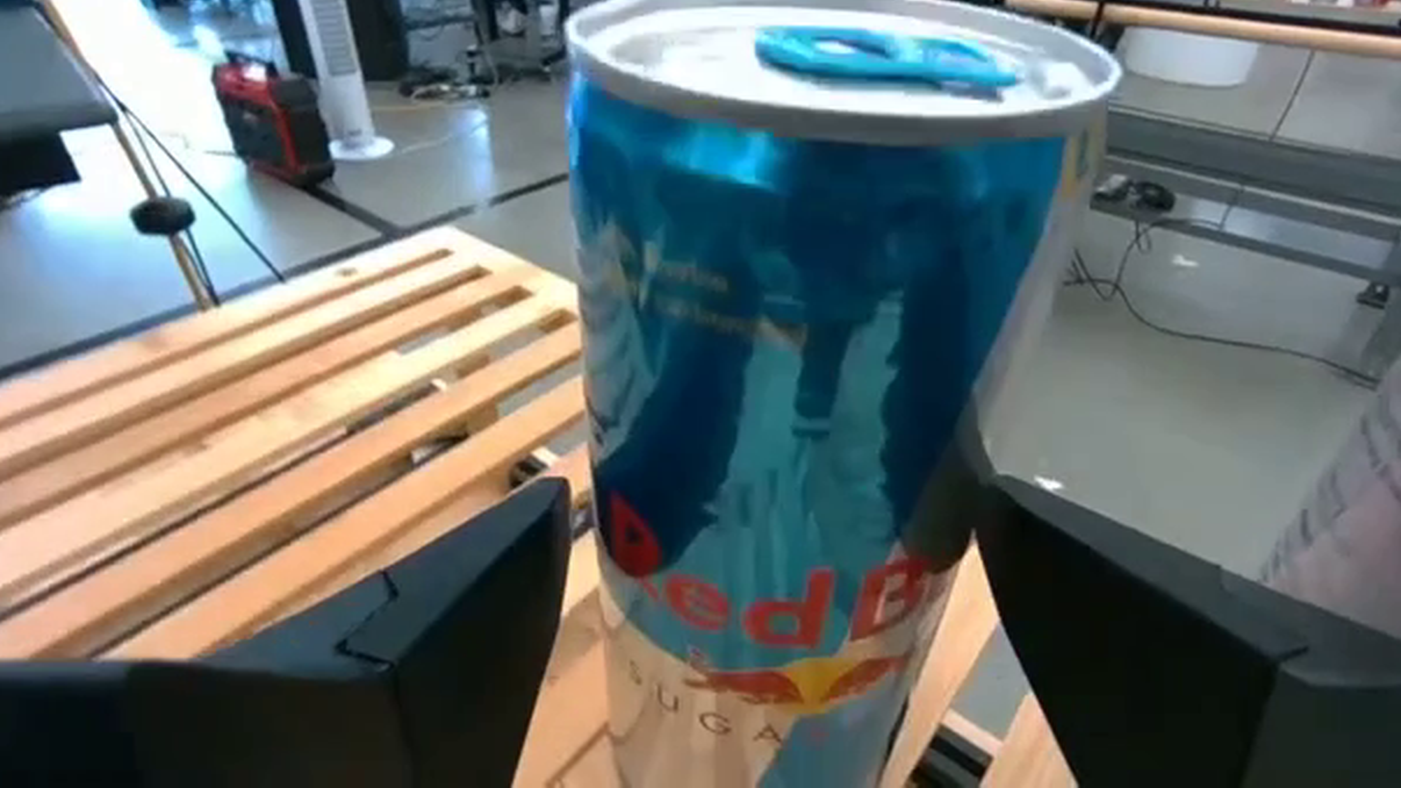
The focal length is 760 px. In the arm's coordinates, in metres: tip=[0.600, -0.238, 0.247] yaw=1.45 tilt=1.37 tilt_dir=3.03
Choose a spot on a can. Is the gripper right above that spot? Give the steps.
Can: pixel (835, 138)
Where the gripper would land: (770, 774)
Gap right in the image: about 0.000 m
Gap up in the image: about -0.019 m (measured parallel to the ground, though from here the point appears above the landing spot)
Image right, in the arm's axes = (cos(yaw), sin(yaw)) = (cos(1.45), sin(1.45)) = (0.121, 0.993)
Image up, in the arm's axes = (-sin(yaw), cos(yaw)) = (-0.993, 0.121)
Move = gap right * image right + gap up * image up = 0.000 * (0.121, 0.993) + (-0.019) * (-0.993, 0.121) = (0.019, -0.002) m
New position = tip + move = (0.600, -0.238) + (0.019, -0.002) = (0.619, -0.240) m
Length of the move = sqrt(0.019^2 + (-0.002)^2) = 0.019 m
Lined up (within 0.02 m)? 0.019 < 0.02, so yes
